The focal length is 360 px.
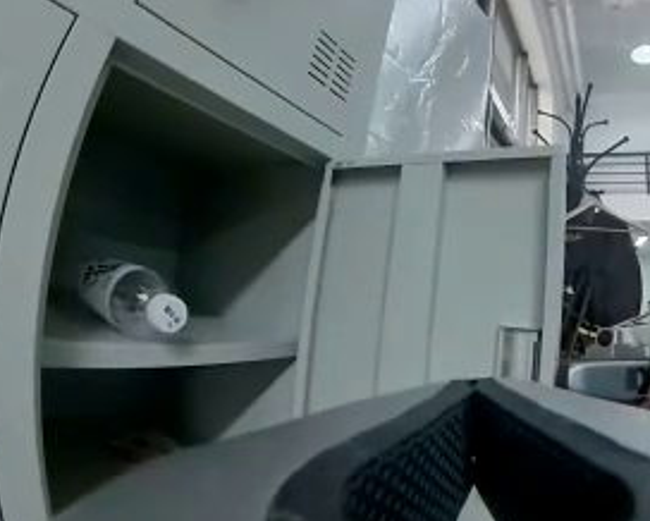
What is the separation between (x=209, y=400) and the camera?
0.56 m

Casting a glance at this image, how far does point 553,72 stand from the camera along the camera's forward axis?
4359 mm

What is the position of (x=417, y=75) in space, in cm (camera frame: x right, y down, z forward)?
(14.3, -32.1, 56.1)

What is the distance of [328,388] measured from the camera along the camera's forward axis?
15.95 inches

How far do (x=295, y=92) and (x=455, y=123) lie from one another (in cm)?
45.1

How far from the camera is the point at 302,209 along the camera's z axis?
45.0 centimetres

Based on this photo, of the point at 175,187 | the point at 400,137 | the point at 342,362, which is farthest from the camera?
the point at 175,187

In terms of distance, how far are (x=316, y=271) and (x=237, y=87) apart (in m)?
0.20

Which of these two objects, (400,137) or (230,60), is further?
(400,137)

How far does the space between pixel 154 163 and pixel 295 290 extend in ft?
1.07

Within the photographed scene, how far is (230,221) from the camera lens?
21.64 inches

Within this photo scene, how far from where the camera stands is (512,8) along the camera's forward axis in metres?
3.40

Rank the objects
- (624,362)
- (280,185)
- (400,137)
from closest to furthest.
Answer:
(624,362) → (280,185) → (400,137)

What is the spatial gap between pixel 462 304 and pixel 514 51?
519.7 cm

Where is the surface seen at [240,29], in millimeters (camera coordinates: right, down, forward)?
(-87, -196, 293)

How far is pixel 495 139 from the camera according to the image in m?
3.12

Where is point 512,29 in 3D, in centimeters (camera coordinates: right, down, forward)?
(230.2, -309.4, 371.6)

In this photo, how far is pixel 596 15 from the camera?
3186 millimetres

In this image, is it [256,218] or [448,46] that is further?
[448,46]

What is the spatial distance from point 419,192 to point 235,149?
21.9cm

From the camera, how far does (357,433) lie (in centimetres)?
8.4

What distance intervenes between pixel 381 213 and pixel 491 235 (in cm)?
11.5

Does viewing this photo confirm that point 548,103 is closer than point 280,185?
No
